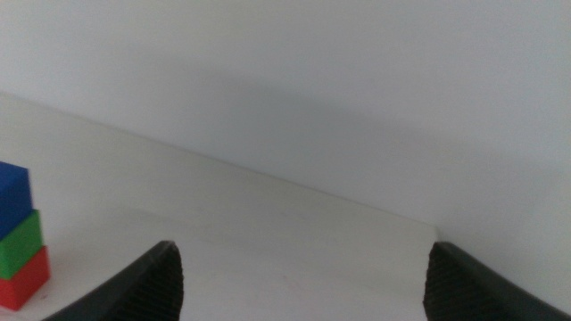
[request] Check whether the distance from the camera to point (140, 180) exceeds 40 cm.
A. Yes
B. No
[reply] A
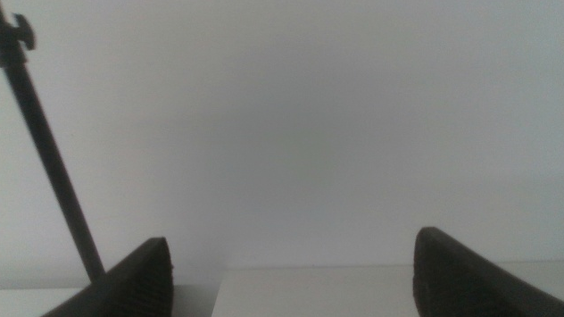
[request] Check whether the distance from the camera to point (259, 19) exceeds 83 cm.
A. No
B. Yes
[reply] A
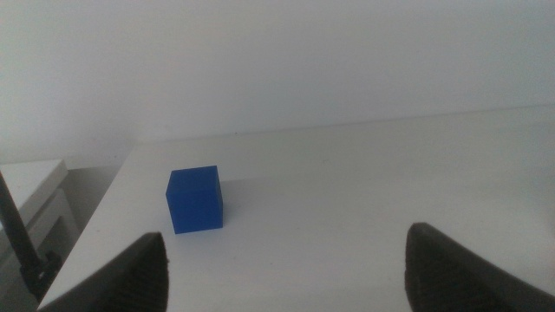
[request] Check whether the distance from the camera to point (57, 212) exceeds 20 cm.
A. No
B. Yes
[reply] B
